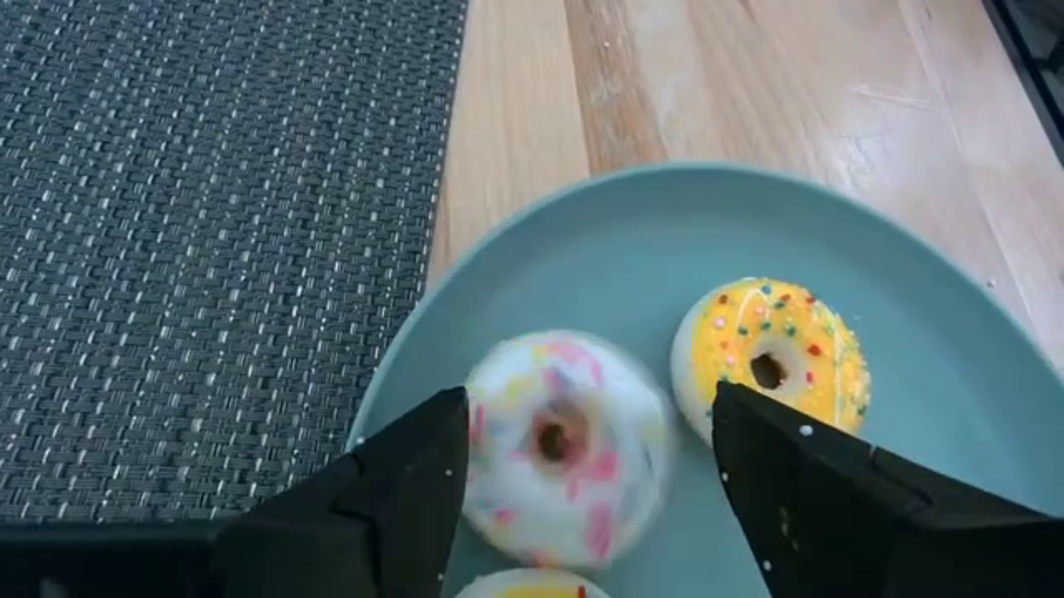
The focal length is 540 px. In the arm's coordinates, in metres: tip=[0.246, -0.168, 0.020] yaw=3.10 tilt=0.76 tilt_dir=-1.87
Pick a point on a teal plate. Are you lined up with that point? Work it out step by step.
Teal plate: at (931, 264)
Going straight down, the gripper lands at: (580, 402)
Gap right in the image ≈ 0.111 m
Gap up in the image ≈ 0.046 m
Image right, in the arm's axes = (cos(yaw), sin(yaw)) = (cos(3.10), sin(3.10)) = (-0.999, 0.042)
Image up, in the arm's axes = (-sin(yaw), cos(yaw)) = (-0.042, -0.999)
Move = gap right * image right + gap up * image up = 0.111 * (-0.999, 0.042) + 0.046 * (-0.042, -0.999) = (-0.113, -0.041) m
Target = tip + move = (0.246, -0.168) + (-0.113, -0.041) = (0.133, -0.209) m
Length of the move = sqrt((-0.113)^2 + (-0.041)^2) = 0.120 m
Lined up (within 0.02 m)? 0.120 >= 0.02, so no
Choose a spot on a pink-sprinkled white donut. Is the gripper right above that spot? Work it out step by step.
Pink-sprinkled white donut: at (566, 441)
Going straight down, the gripper lands at: (580, 402)
Gap right in the image ≈ -0.002 m
Gap up in the image ≈ -0.008 m
Image right, in the arm's axes = (cos(yaw), sin(yaw)) = (cos(3.10), sin(3.10)) = (-0.999, 0.042)
Image up, in the arm's axes = (-sin(yaw), cos(yaw)) = (-0.042, -0.999)
Move = gap right * image right + gap up * image up = -0.002 * (-0.999, 0.042) + (-0.008) * (-0.042, -0.999) = (0.002, 0.008) m
Target = tip + move = (0.246, -0.168) + (0.002, 0.008) = (0.248, -0.160) m
Length of the move = sqrt(0.002^2 + 0.008^2) = 0.008 m
Lined up (within 0.02 m)? 0.008 < 0.02, so yes
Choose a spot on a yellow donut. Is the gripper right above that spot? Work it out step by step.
Yellow donut: at (770, 352)
Going straight down, the gripper lands at: (580, 402)
Gap right in the image ≈ 0.050 m
Gap up in the image ≈ 0.014 m
Image right, in the arm's axes = (cos(yaw), sin(yaw)) = (cos(3.10), sin(3.10)) = (-0.999, 0.042)
Image up, in the arm's axes = (-sin(yaw), cos(yaw)) = (-0.042, -0.999)
Move = gap right * image right + gap up * image up = 0.050 * (-0.999, 0.042) + 0.014 * (-0.042, -0.999) = (-0.051, -0.012) m
Target = tip + move = (0.246, -0.168) + (-0.051, -0.012) = (0.195, -0.180) m
Length of the move = sqrt((-0.051)^2 + (-0.012)^2) = 0.052 m
Lined up (within 0.02 m)? 0.052 >= 0.02, so no
